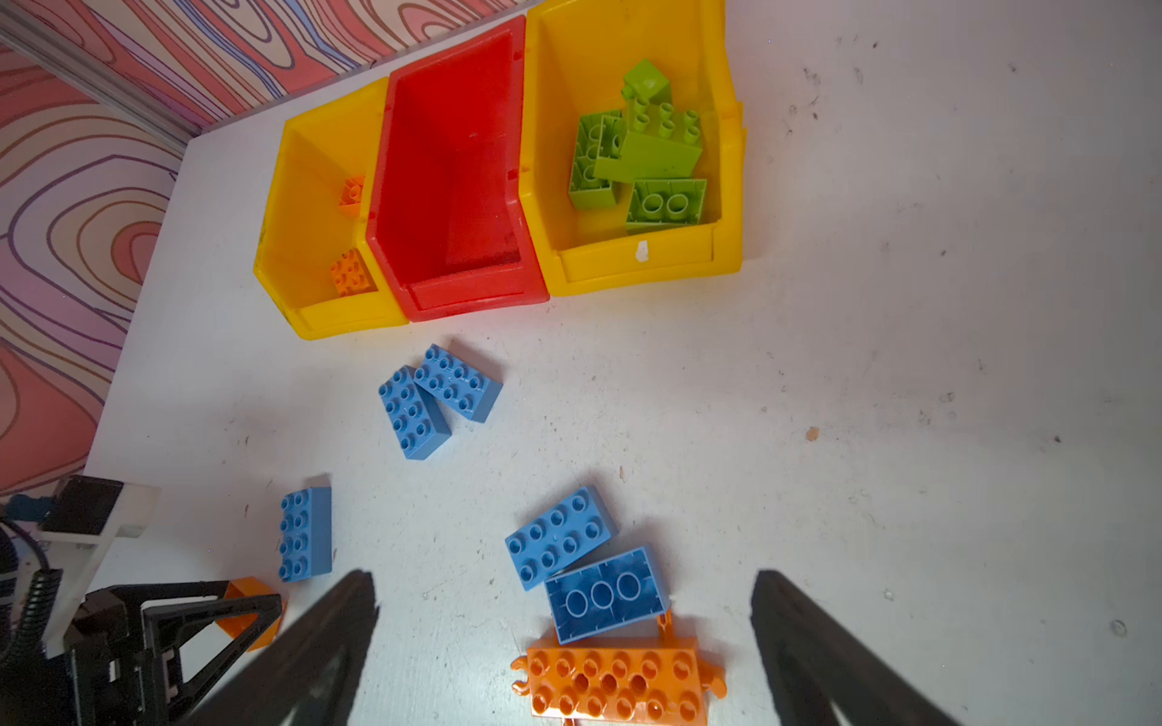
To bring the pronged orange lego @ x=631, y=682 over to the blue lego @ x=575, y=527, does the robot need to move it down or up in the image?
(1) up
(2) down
(1) up
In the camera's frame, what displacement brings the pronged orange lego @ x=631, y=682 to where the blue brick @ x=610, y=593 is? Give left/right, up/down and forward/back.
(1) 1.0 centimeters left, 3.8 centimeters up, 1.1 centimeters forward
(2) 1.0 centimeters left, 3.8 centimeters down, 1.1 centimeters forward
(1) 1.0 centimeters left, 3.8 centimeters up, 1.1 centimeters forward
